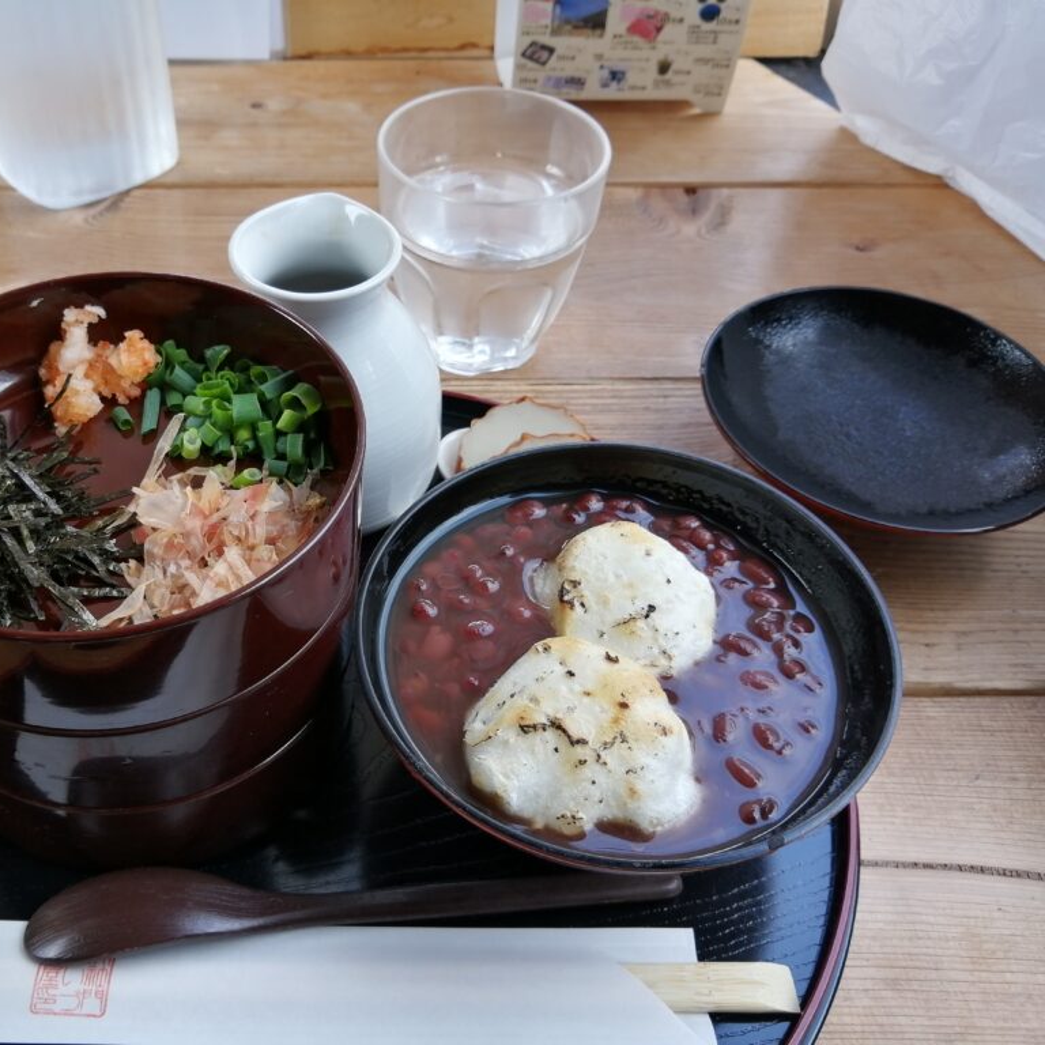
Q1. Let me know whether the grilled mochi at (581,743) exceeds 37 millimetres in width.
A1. Yes

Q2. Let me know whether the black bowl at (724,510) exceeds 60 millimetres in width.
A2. Yes

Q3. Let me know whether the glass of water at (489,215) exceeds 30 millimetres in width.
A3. Yes

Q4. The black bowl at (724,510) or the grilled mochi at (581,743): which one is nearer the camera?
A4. The grilled mochi

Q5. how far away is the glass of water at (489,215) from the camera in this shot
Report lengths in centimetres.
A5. ~55.4 centimetres

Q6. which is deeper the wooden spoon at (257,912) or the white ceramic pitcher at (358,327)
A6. The white ceramic pitcher

